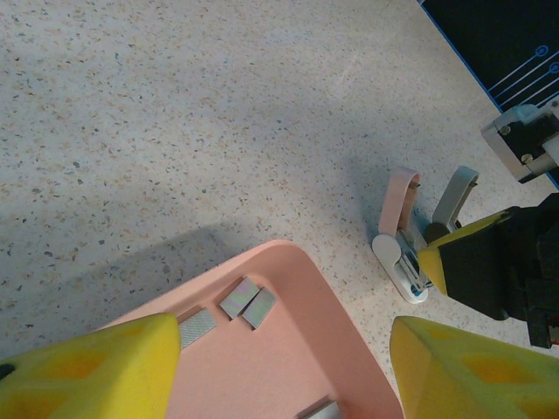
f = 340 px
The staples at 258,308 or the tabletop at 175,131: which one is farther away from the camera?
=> The tabletop.
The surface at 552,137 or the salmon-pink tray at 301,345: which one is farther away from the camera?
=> The salmon-pink tray at 301,345.
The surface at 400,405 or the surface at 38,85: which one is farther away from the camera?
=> The surface at 38,85.
